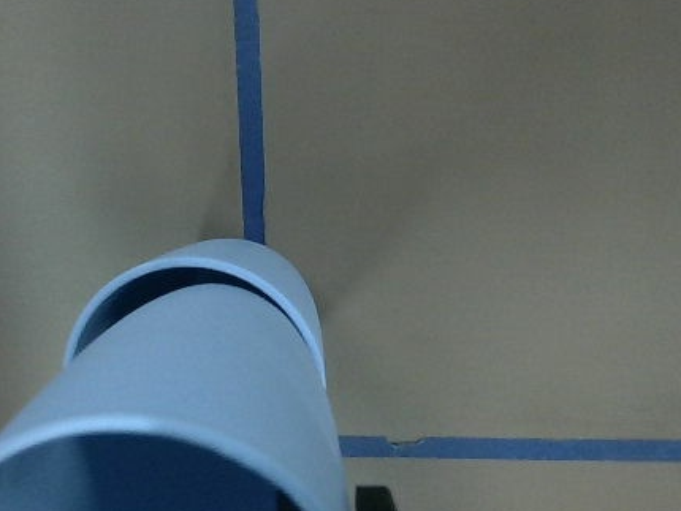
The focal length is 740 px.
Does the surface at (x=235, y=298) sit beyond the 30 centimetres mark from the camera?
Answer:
No
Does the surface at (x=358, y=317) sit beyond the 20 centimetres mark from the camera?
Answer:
Yes
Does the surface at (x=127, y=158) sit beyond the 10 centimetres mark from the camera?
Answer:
Yes
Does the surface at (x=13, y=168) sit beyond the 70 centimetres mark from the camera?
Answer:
No
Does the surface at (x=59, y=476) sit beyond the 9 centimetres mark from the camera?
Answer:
Yes
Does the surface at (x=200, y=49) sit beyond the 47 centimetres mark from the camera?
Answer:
No
